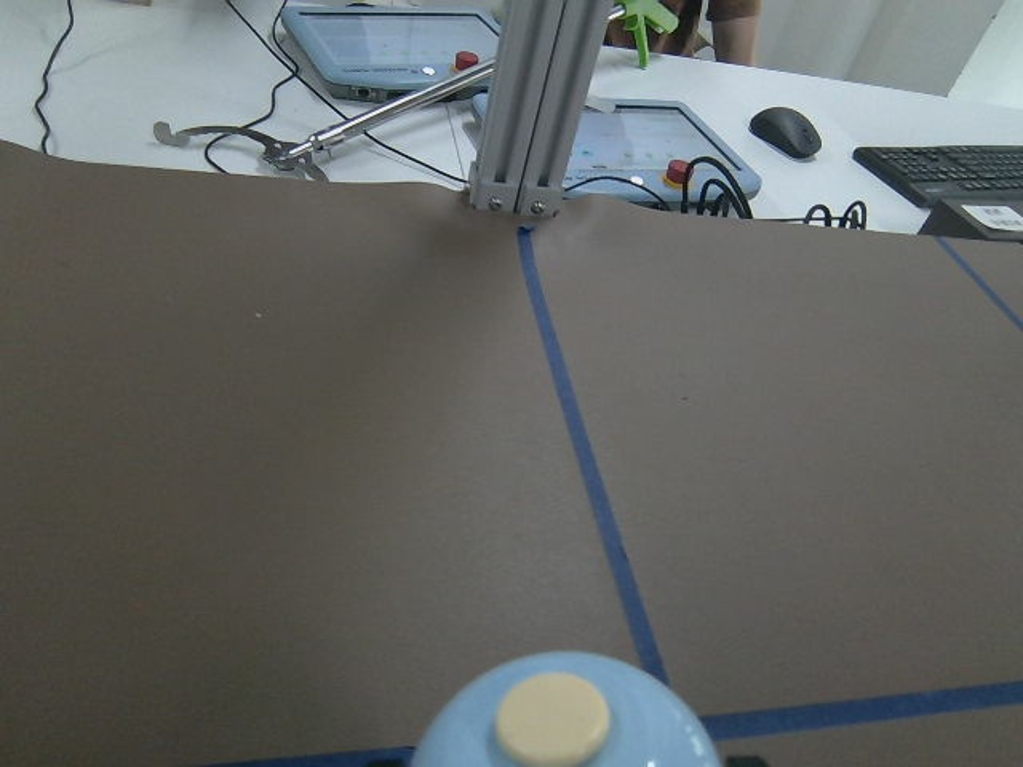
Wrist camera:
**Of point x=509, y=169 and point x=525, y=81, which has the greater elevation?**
Point x=525, y=81.

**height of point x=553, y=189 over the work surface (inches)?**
1.0 inches.

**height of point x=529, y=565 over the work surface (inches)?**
0.0 inches.

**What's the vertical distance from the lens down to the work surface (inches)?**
11.1 inches.

